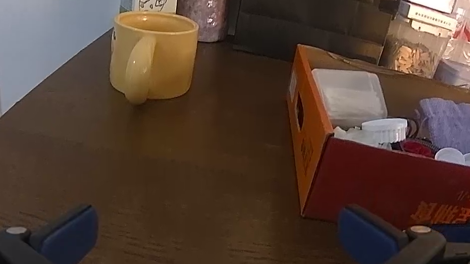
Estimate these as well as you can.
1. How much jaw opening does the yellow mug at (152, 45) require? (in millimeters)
92 mm
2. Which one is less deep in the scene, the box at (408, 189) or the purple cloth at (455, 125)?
the box
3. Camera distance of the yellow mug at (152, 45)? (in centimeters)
36 cm
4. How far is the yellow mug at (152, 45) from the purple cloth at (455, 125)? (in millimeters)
321 mm
